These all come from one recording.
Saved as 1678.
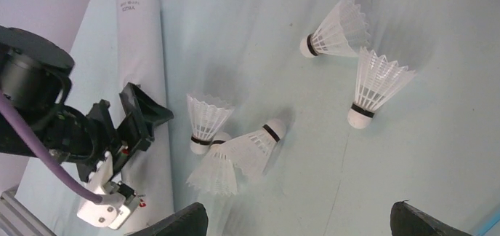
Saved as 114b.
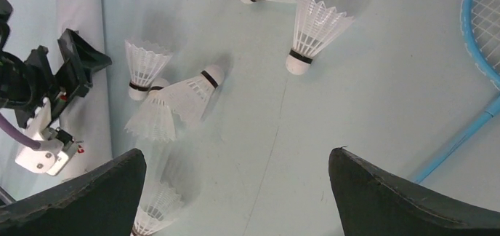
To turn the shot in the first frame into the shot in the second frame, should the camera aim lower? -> yes
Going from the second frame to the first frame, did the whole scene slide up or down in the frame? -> down
